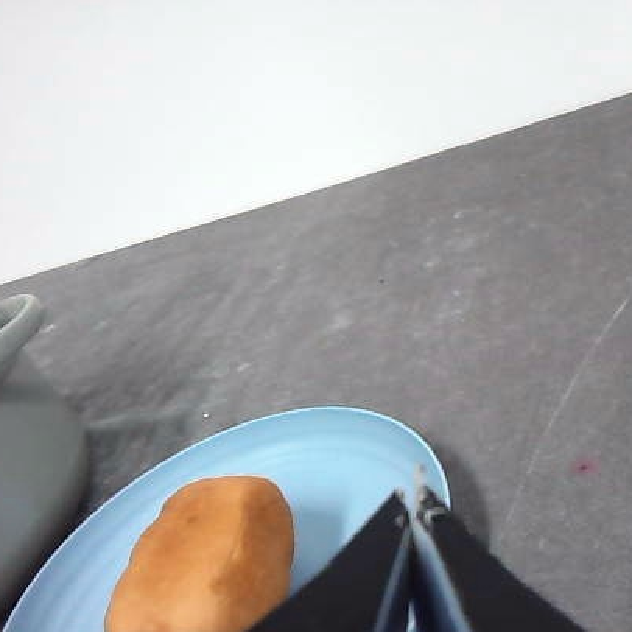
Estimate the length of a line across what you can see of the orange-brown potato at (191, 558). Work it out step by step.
Actual size ≈ 6.0 cm
Edge pixels: (129, 558), (291, 558)
Apparent size = 291 - 129 = 162 px
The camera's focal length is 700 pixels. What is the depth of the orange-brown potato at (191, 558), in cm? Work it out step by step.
Depth = focal length × actual size / apparent size = 700 × 6.0 / 162 = 25.9 cm
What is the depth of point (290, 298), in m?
0.562
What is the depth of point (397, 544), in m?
0.104
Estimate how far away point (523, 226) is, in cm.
52.5
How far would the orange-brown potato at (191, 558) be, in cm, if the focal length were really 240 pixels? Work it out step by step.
Depth = focal length × actual size / apparent size = 240 × 6.0 / 162 = 8.9 cm
